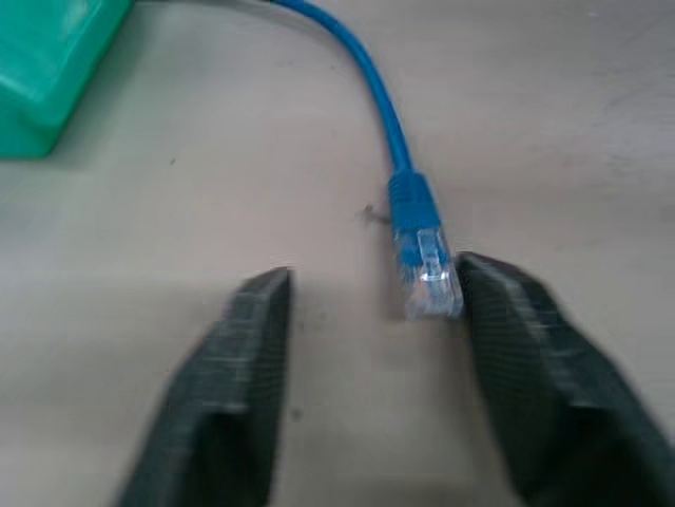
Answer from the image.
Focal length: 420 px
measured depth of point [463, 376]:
91mm
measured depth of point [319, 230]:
114mm
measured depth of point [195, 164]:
129mm
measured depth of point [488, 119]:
128mm
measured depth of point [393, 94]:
135mm
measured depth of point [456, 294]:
93mm
